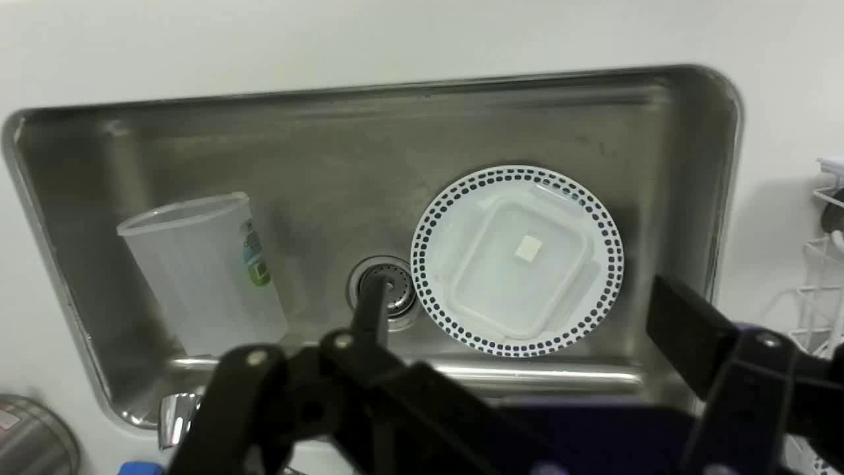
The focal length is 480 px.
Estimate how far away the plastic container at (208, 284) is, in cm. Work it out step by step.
Physical span ≈ 15.7 cm
Edges: (154, 294), (263, 260)
Span in pixels = √((263 - 154)² + (294 - 260)²) = 114 px
Depth = focal length × physical span / span in pixels = 480 × 15.7 / 114 = 66.1 cm
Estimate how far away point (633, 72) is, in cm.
45.9
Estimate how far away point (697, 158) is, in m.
0.52
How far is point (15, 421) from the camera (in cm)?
65.9
